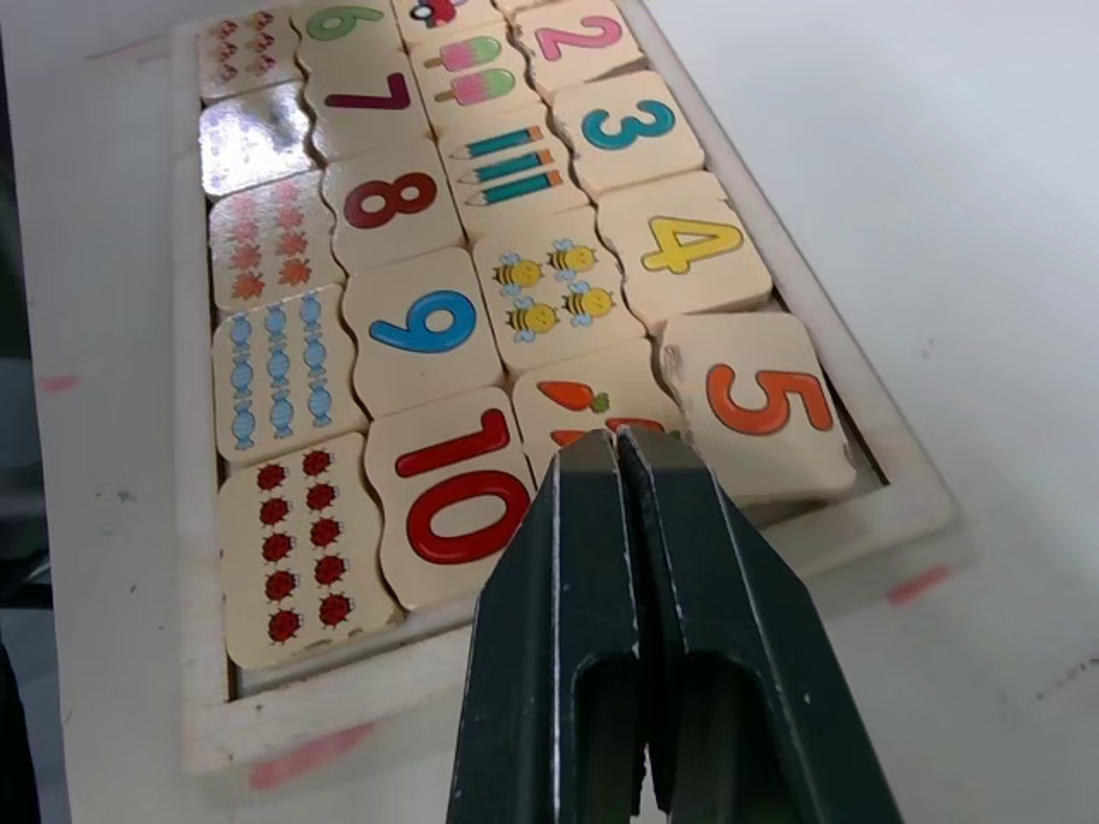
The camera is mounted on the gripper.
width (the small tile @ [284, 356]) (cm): 2.8
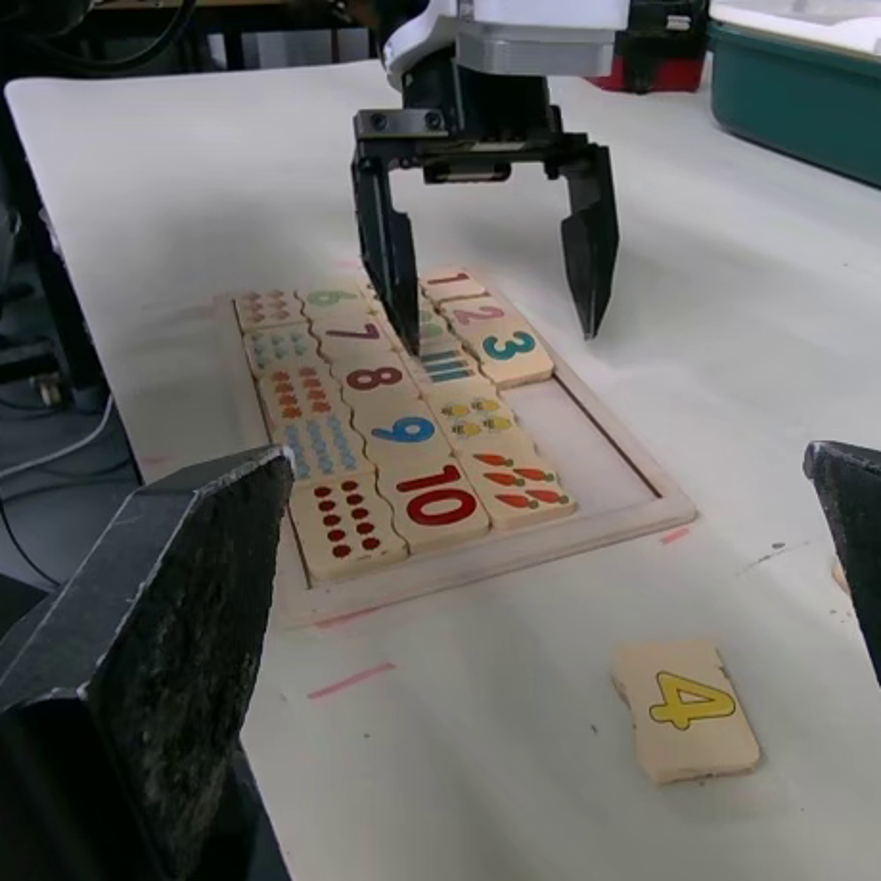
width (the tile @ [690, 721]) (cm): 2.6
